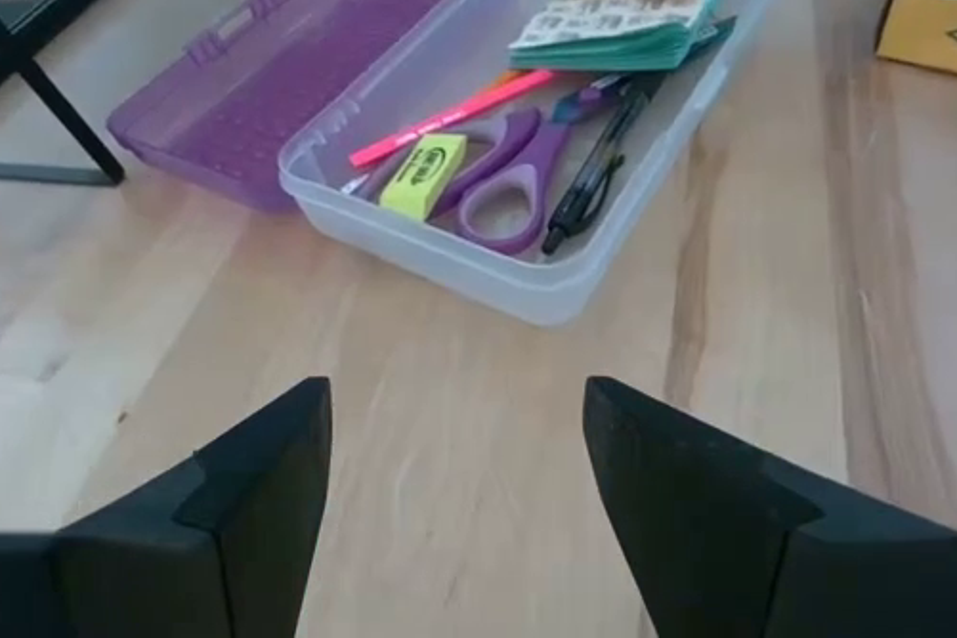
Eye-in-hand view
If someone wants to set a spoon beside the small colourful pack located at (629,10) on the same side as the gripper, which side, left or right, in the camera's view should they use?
Left

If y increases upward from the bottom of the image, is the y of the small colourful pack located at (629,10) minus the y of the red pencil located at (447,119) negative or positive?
Positive

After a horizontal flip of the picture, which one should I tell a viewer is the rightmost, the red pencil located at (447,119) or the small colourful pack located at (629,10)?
The red pencil

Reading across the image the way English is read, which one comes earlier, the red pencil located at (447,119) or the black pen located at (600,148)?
The red pencil

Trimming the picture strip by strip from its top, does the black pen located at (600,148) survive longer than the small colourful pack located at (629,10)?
Yes

